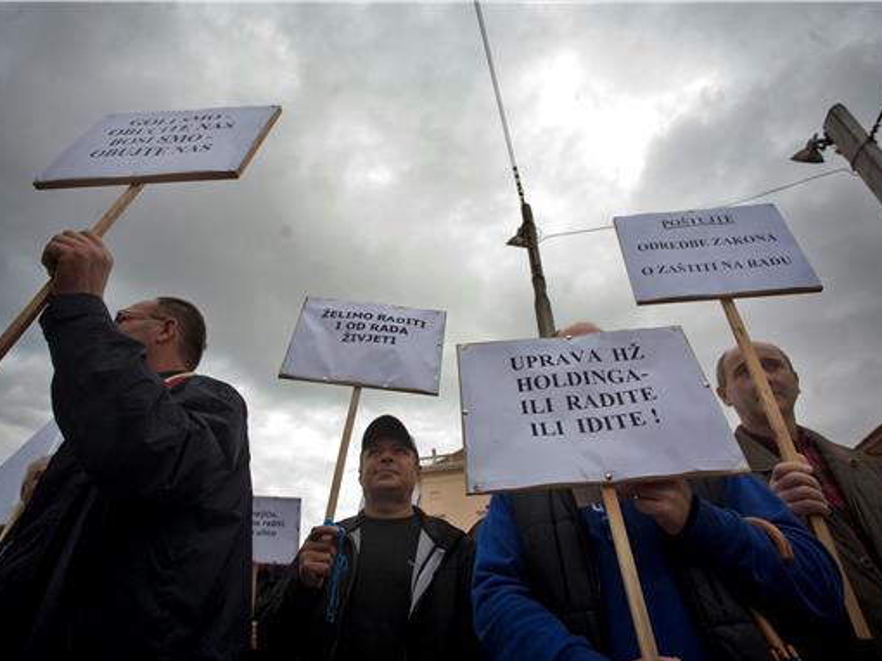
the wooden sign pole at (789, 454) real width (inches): 1.1
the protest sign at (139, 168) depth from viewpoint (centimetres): 112.5
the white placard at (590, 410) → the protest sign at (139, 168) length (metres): 0.988
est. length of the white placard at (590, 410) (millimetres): 410
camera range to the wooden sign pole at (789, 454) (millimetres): 981
